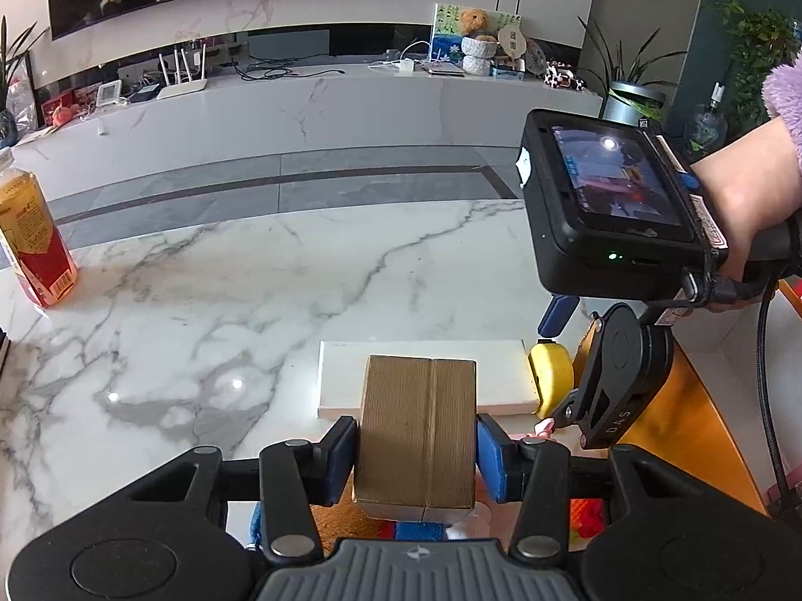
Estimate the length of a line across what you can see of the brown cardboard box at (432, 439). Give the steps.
Real span ≈ 3.8 cm
Edge pixels: (359, 436), (474, 442)
Span in pixels = √((474 − 359)² + (442 − 436)²) = 115 px
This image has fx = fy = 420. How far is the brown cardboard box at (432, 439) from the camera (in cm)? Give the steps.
Depth = focal length × real span / span in pixels = 420 × 3.8 / 115 = 13.9 cm
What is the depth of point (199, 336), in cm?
32.6
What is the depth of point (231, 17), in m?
1.19
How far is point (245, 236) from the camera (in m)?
0.43
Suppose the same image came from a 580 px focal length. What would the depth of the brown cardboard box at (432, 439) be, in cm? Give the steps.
Depth = focal length × real span / span in pixels = 580 × 3.8 / 115 = 19.2 cm
